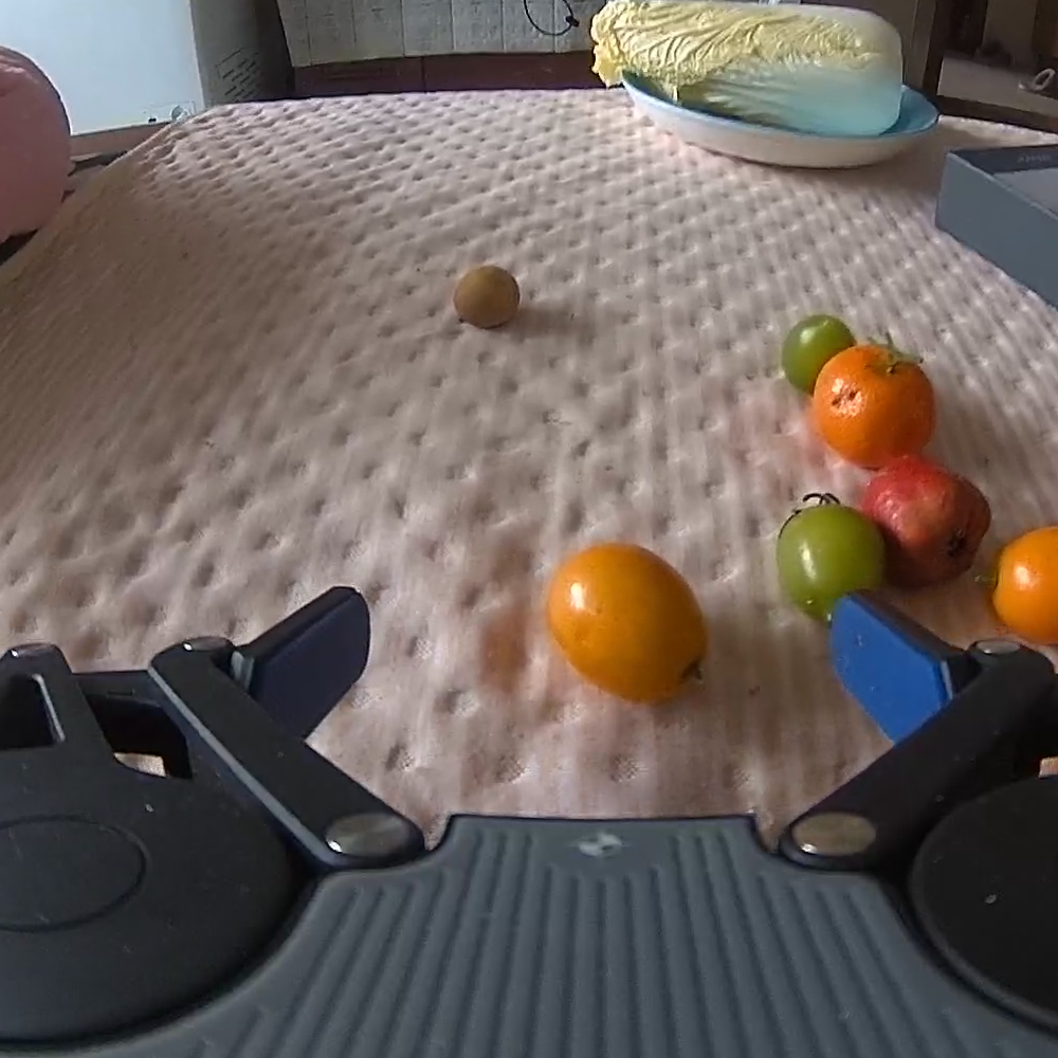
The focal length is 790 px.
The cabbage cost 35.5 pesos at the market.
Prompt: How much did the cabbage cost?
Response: 35.5 pesos

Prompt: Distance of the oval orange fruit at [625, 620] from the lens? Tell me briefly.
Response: About 0.159 meters.

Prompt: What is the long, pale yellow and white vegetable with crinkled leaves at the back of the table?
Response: It looks like a napa cabbage.

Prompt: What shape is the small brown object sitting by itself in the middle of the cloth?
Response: It is round, like a little ball.

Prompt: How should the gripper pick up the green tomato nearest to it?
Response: Close the jaws gently around its sides so the tomato isn't squashed or bruised.

